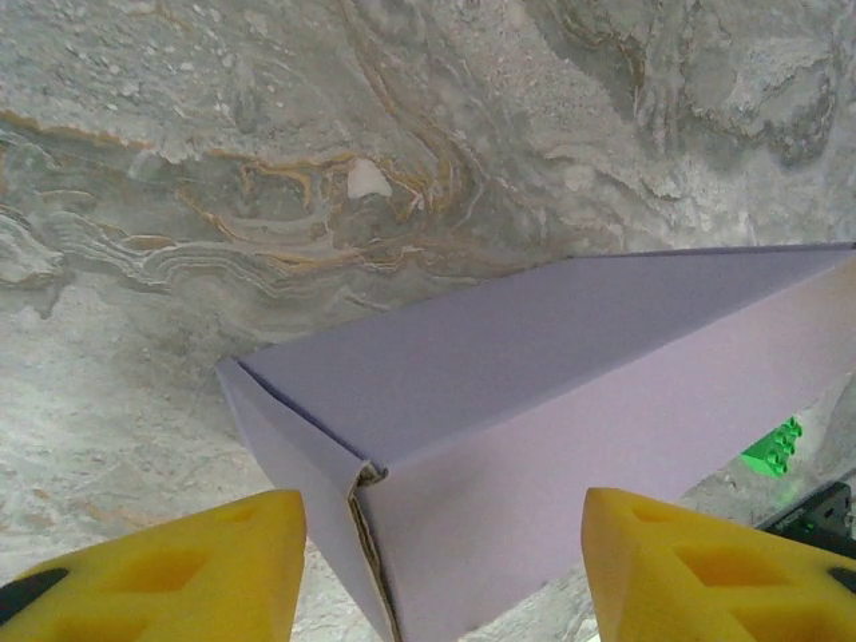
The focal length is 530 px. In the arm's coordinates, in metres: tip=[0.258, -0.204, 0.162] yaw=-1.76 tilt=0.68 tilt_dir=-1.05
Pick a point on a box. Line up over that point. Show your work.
Box: at (444, 428)
Going straight down, the gripper lands at: (427, 509)
Gap right in the picture ≈ 0.008 m
Gap up in the picture ≈ 0.013 m
Picture right, in the arm's axes = (cos(yaw), sin(yaw)) = (cos(-1.76), sin(-1.76)) = (-0.188, -0.982)
Picture up, in the arm's axes = (-sin(yaw), cos(yaw)) = (0.982, -0.188)
Move = gap right * picture right + gap up * picture up = 0.008 * (-0.188, -0.982) + 0.013 * (0.982, -0.188) = (0.011, -0.010) m
New position = tip + move = (0.258, -0.204) + (0.011, -0.010) = (0.269, -0.214) m
Distance to move = sqrt(0.011^2 + (-0.010)^2) = 0.015 m
Lined up before moving (within 0.02 m)? 0.015 < 0.02, so yes
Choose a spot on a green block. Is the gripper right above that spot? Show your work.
Green block: at (768, 455)
Going straight down, the gripper lands at: (427, 509)
Gap right in the picture ≈ 0.370 m
Gap up in the picture ≈ -0.076 m, after correcting for the viewing angle (in raw pixels, the point is above the landing spot)
Picture right, in the arm's axes = (cos(yaw), sin(yaw)) = (cos(-1.76), sin(-1.76)) = (-0.188, -0.982)
Picture up, in the arm's axes = (-sin(yaw), cos(yaw)) = (0.982, -0.188)
Move = gap right * picture right + gap up * picture up = 0.370 * (-0.188, -0.982) + (-0.076) * (0.982, -0.188) = (-0.144, -0.349) m
New position = tip + move = (0.258, -0.204) + (-0.144, -0.349) = (0.114, -0.553) m
Distance to move = sqrt((-0.144)^2 + (-0.349)^2) = 0.378 m
Lined up (within 0.02 m)? 0.378 >= 0.02, so no
